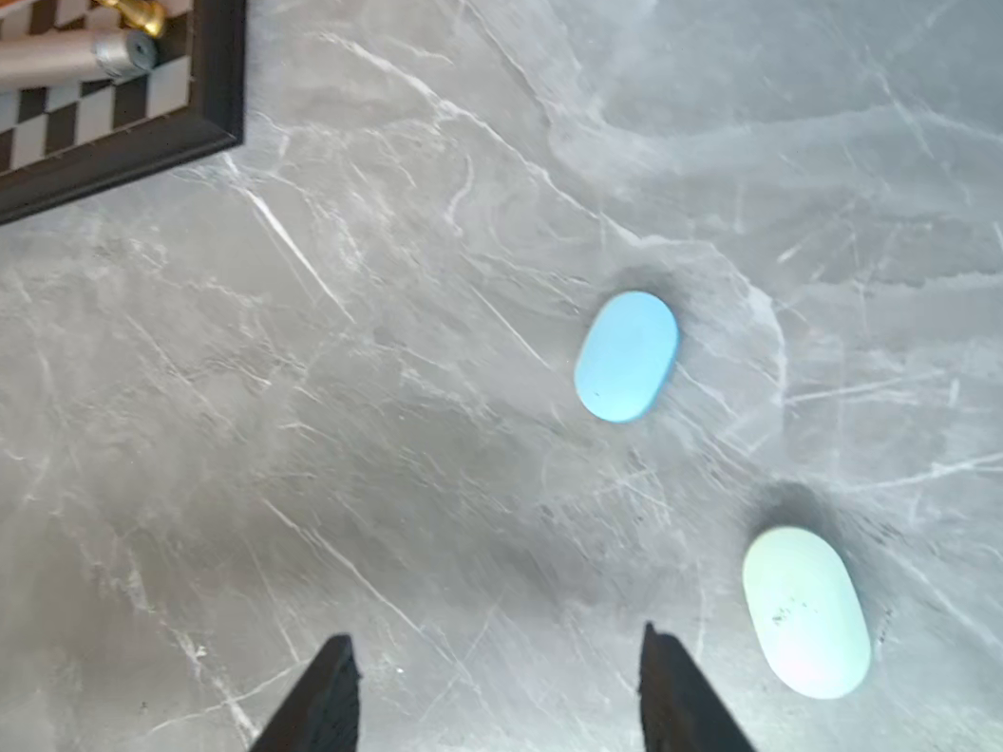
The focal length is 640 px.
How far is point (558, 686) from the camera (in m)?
0.304
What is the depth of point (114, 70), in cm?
44.1
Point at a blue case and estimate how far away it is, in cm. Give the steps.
Pixel: (625, 361)
Edges: (599, 417), (655, 296)
Apparent span = √((655 - 599)² + (417 - 296)²) = 133 px
Real span ≈ 5.9 cm
Distance from the camera = focal length · real span / apparent span = 640 · 5.9 / 133 = 28.4 cm
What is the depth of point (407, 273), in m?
0.382
